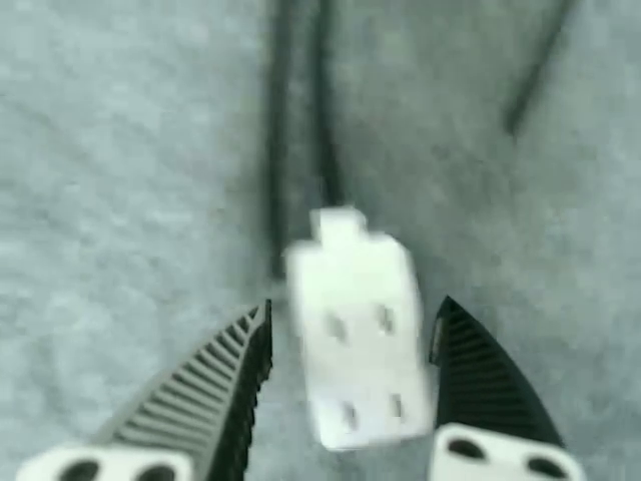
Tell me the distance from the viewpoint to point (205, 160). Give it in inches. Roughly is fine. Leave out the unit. 5
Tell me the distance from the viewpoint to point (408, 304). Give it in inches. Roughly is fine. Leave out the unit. 4
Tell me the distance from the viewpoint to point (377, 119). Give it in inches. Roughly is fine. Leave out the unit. 5
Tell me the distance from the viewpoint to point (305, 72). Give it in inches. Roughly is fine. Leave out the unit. 4
